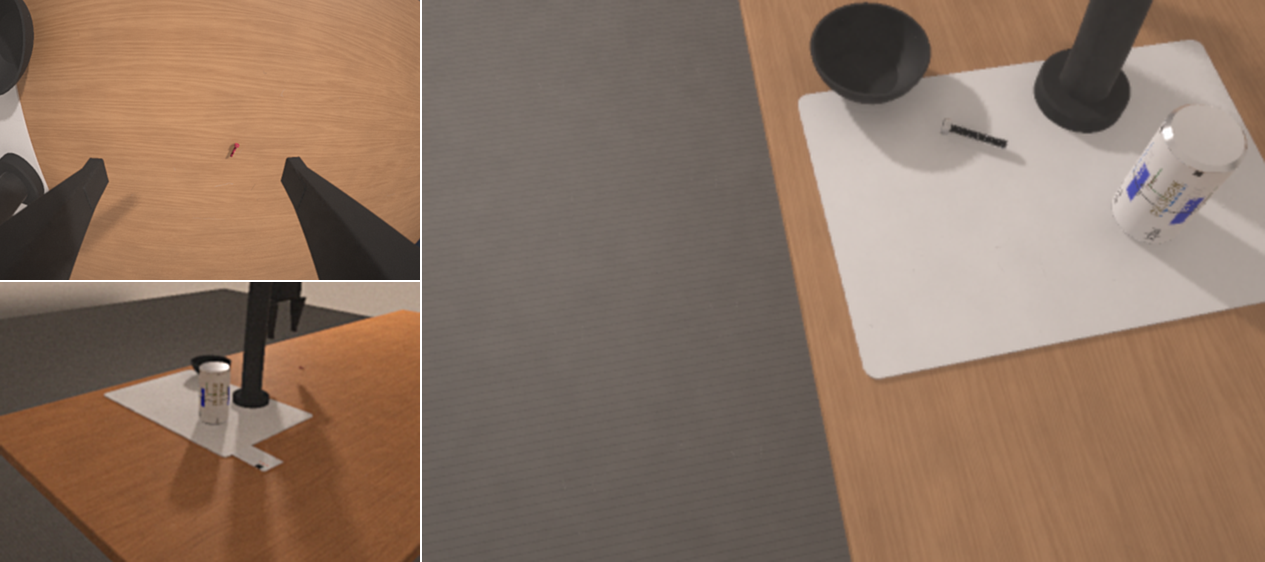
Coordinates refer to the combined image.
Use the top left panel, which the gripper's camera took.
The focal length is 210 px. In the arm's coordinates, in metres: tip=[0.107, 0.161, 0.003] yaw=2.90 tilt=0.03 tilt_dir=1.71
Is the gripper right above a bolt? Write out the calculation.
Bolt: pixel (236, 146)
Where the gripper would land: (193, 107)
Offset right in the picture: about 0.044 m
Offset up in the picture: about -0.042 m
Picture right, in the arm's axes = (cos(yaw), sin(yaw)) = (cos(2.90), sin(2.90)) = (-0.971, 0.239)
Picture up, in the arm's axes = (-sin(yaw), cos(yaw)) = (-0.239, -0.971)
Move = offset right * picture right + offset up * picture up = 0.044 * (-0.971, 0.239) + (-0.042) * (-0.239, -0.971) = (-0.033, 0.051) m
Target = tip + move = (0.107, 0.161) + (-0.033, 0.051) = (0.074, 0.212) m
Distance to move = sqrt((-0.033)^2 + 0.051^2) = 0.061 m
Lined up (within 0.02 m)? 0.061 >= 0.02, so no
